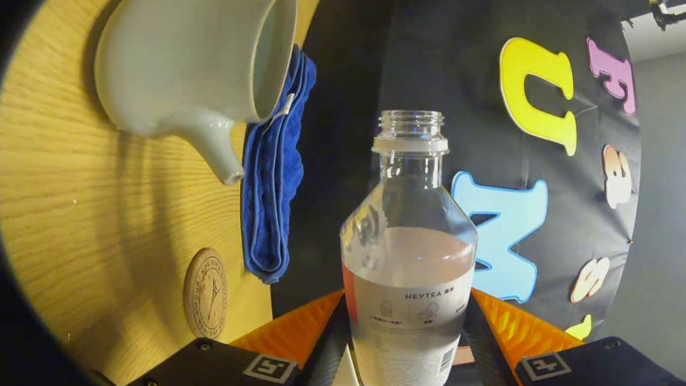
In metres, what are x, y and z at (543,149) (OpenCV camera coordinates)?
(0.483, -0.115, 0.553)

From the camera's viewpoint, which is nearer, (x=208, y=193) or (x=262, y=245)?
(x=208, y=193)

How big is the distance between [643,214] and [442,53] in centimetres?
118.0

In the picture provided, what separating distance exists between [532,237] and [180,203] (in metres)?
0.69

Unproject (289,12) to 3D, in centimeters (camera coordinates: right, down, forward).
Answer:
(-2.3, -6.8, 7.8)

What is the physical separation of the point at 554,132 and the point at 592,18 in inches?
25.48

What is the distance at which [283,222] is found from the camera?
0.29 metres

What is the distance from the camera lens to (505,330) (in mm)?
82

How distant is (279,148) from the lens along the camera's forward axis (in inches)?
10.89

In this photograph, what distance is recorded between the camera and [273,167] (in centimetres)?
27.2

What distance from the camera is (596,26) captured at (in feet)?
1.72

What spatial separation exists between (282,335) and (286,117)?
24.7 cm

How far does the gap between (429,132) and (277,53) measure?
0.07m

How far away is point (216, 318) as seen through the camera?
169 mm

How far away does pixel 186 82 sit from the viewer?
0.06m

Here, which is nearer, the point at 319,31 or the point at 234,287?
the point at 234,287

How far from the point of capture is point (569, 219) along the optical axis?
0.58 m

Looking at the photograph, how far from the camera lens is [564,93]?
1.799 feet

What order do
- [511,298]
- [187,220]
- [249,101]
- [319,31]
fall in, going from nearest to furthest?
1. [249,101]
2. [187,220]
3. [319,31]
4. [511,298]

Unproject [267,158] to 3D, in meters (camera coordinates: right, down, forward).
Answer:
(-0.076, -0.037, 0.274)

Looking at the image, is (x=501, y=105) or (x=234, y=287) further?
(x=501, y=105)

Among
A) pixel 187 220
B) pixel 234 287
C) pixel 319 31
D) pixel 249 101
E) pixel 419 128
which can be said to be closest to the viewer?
pixel 249 101

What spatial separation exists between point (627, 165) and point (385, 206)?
114.5 cm
